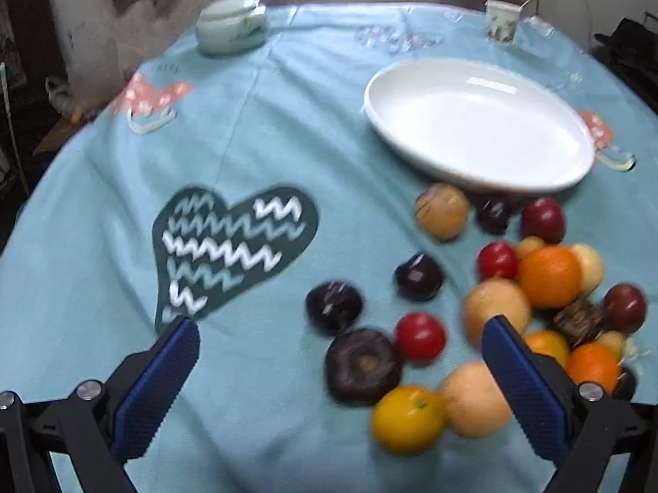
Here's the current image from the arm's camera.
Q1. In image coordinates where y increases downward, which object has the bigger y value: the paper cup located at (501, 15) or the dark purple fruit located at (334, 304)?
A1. the dark purple fruit

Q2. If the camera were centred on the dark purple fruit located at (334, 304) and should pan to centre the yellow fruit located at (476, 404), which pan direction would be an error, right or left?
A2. left

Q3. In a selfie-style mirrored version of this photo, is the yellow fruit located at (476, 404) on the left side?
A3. yes

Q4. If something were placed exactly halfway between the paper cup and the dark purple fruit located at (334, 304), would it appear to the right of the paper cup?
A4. no

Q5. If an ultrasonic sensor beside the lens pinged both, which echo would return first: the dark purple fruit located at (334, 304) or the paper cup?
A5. the dark purple fruit

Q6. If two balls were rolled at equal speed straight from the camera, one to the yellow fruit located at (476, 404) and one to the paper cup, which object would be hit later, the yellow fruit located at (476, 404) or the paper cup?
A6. the paper cup

